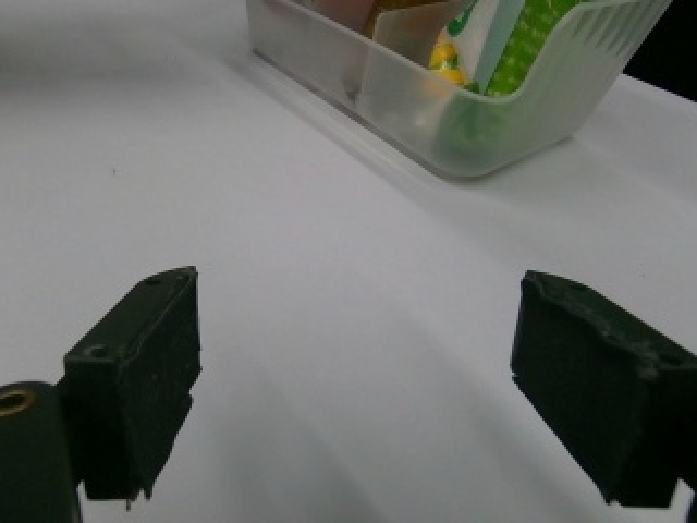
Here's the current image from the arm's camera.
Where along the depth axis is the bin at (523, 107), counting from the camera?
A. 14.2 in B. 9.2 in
B
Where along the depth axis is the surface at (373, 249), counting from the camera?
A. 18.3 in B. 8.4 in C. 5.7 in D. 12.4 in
B
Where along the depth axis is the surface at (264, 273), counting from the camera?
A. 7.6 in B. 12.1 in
A
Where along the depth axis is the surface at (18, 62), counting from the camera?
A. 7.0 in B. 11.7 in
B
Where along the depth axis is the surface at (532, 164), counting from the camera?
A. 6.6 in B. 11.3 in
B
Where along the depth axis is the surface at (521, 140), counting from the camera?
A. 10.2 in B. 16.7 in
A
